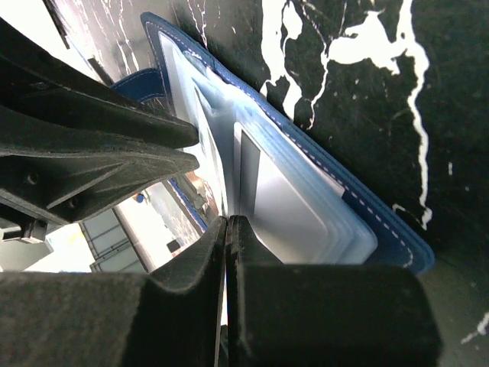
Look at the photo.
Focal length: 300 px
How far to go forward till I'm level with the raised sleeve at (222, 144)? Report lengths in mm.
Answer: 13 millimeters.
